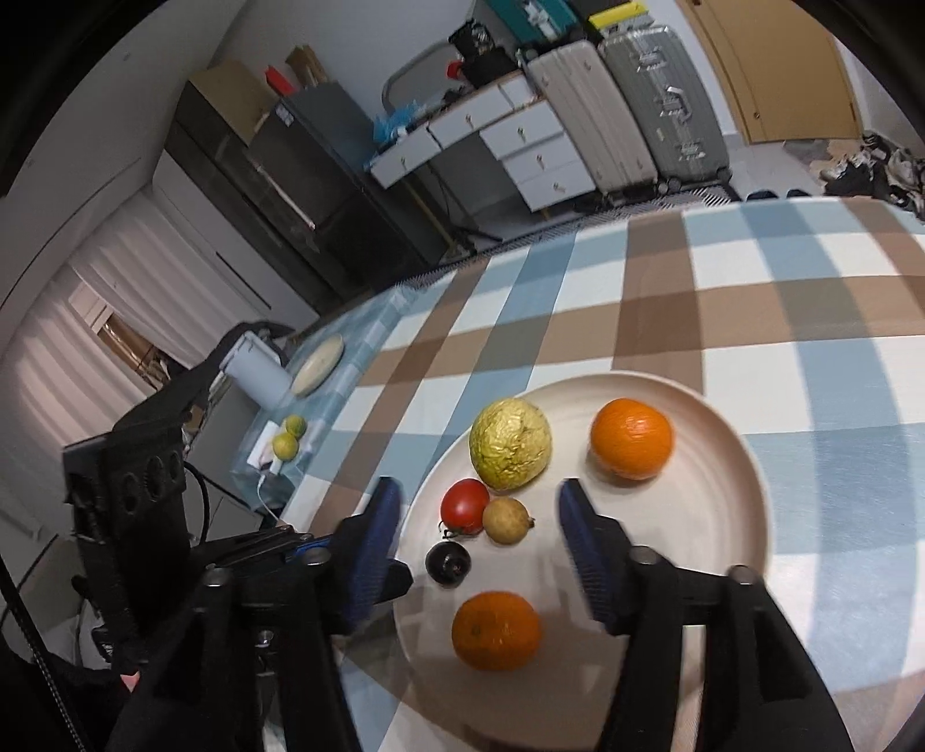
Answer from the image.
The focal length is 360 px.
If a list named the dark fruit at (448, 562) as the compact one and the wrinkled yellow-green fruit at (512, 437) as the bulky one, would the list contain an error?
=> no
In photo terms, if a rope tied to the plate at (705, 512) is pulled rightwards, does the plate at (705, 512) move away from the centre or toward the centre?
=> away from the centre
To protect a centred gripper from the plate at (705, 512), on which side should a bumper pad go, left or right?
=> right
